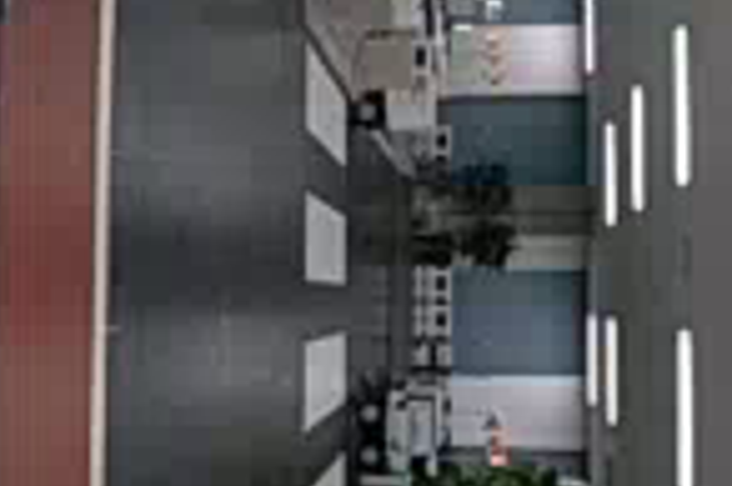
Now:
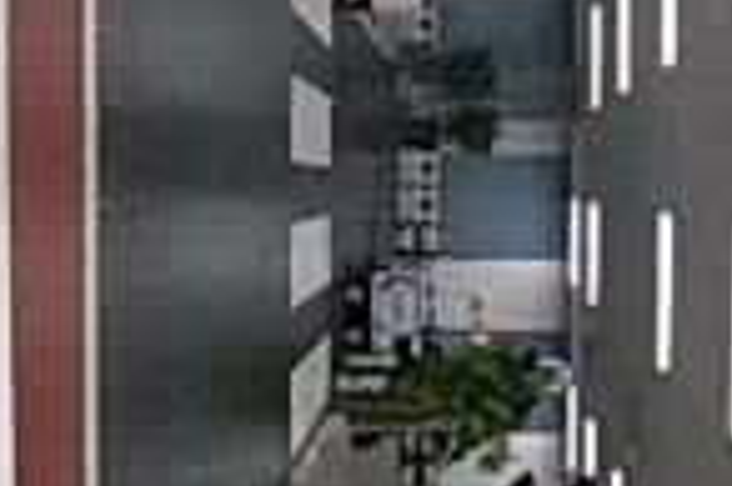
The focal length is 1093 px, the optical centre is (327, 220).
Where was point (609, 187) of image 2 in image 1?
[626, 304]
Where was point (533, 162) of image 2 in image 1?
[550, 278]
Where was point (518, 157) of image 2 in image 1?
[535, 273]
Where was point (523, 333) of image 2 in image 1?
[542, 452]
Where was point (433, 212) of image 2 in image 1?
[448, 328]
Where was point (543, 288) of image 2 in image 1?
[562, 405]
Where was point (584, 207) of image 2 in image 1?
[601, 324]
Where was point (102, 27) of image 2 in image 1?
[116, 150]
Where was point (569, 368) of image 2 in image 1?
out of view
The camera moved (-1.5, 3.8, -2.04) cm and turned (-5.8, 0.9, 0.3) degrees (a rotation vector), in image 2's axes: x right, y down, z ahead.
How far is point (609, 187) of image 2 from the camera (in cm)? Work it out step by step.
Match in image 1: (626, 304)
Lens distortion: small
Corrected for the turn = (626, 304) rotated by (5.8, -0.9, -0.3) degrees = (607, 192)
Parallax in y = 192 − 187 = 5 px, too small to triangulate
Estimated depth ≈ 867.7 cm
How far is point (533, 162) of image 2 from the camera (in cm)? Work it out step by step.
Match in image 1: (550, 278)
Lens distortion: small
Corrected for the turn = (550, 278) rotated by (5.8, -0.9, -0.3) degrees = (532, 166)
Parallax in y = 166 − 162 = 4 px, too small to triangulate
Estimated depth ≈ 911.6 cm
